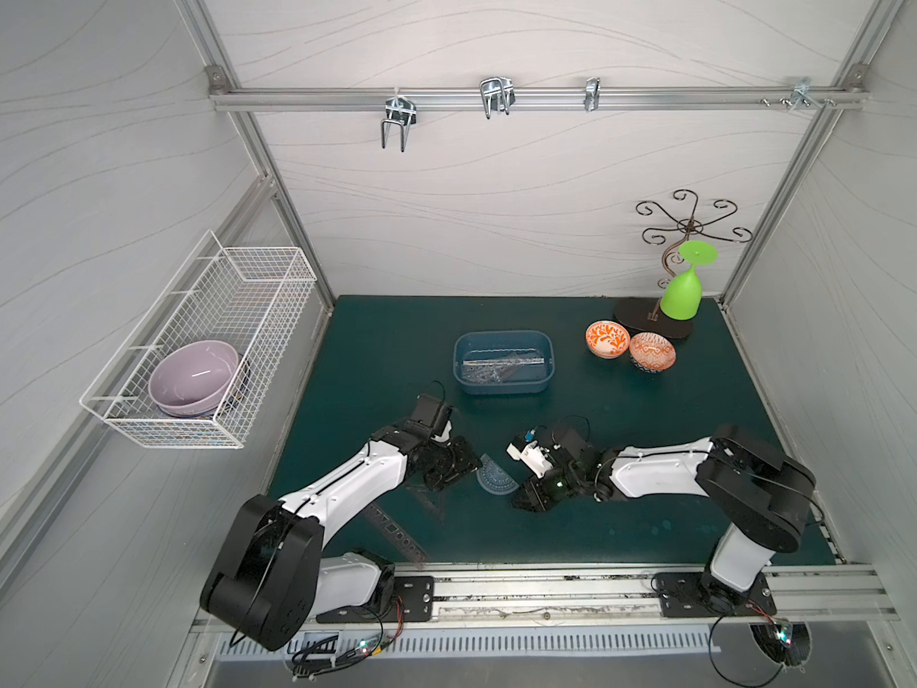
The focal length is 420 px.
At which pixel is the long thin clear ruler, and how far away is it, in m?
(497, 362), 1.076 m
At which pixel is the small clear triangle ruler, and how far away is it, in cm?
(436, 500), 86.8 cm
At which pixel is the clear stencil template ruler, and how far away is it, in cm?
(493, 371), 106.4 cm
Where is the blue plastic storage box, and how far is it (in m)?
(485, 362), 1.078 m
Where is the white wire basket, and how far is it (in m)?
(232, 310), 0.774 m
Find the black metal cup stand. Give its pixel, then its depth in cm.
(644, 316), 117.3 cm
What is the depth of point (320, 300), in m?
1.228
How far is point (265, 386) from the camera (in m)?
0.656
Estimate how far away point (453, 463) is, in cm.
76.8
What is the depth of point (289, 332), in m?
0.730
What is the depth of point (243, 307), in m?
0.782
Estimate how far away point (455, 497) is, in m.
0.873
